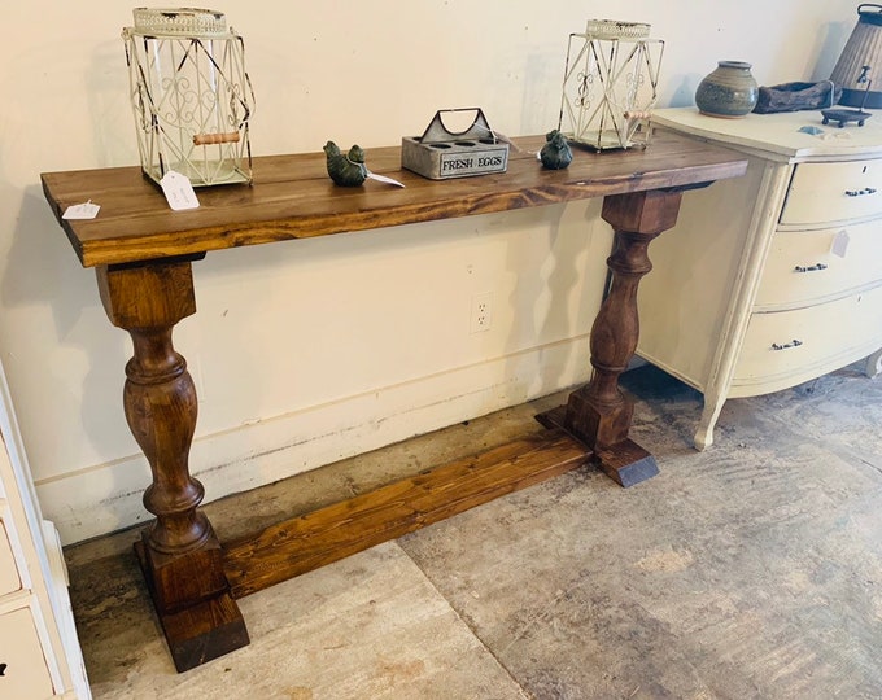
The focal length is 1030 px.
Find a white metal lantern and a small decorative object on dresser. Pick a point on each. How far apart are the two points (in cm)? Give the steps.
White metal lantern: at (190, 95), depth ≈ 210.6 cm
Small decorative object on dresser: at (797, 97), depth ≈ 290.0 cm
Gap in the image plane ≈ 152.2 cm
Depth gap = 290.0 − 210.6 = 79.4 cm
Straight-line distance = √(gap in the image plane² + depth gap²) = √(152.2² + 79.4²) = 171.7 cm
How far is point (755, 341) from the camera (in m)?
2.717
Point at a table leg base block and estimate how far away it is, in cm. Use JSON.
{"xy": [199, 626], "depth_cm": 210.0}
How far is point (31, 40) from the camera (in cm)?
193.0
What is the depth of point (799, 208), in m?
2.535
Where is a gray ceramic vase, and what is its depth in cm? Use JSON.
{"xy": [728, 91], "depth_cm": 266.6}
